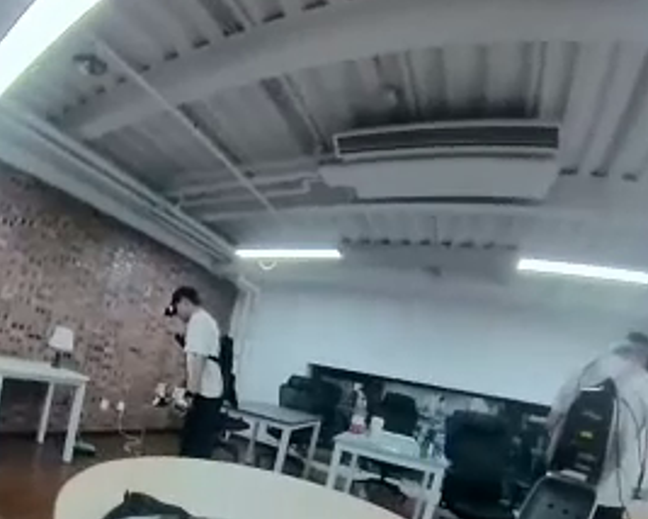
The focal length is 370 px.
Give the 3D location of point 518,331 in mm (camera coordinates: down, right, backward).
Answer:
(756, 2332, -4399)

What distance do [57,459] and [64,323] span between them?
4.120ft

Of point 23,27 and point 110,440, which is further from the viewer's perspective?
point 110,440

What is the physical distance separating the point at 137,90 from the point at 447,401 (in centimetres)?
456.6

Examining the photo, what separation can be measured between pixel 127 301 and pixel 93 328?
52.2cm

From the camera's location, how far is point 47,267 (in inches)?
100.19

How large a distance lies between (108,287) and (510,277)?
417.9 cm

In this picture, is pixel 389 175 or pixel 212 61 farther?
pixel 389 175

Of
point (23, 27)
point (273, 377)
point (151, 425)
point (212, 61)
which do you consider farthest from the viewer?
point (273, 377)

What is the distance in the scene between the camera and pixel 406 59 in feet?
7.250

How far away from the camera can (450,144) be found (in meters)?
2.395

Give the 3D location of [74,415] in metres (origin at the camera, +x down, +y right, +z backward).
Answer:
(1.221, -1.919, -2.229)

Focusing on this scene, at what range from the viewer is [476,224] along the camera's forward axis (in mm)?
4076

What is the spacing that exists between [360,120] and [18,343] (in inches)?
127.97

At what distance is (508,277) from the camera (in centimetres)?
401.3

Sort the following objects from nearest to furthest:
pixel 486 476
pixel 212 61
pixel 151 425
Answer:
pixel 212 61, pixel 486 476, pixel 151 425

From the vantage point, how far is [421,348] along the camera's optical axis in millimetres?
4699

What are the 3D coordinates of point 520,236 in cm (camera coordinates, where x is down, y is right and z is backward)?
(-29.2, 213.8, -412.2)

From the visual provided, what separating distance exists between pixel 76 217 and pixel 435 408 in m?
4.585

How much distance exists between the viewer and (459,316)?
15.261 feet

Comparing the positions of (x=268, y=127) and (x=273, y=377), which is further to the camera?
(x=273, y=377)

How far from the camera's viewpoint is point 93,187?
295.9 centimetres

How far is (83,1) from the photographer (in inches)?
43.91
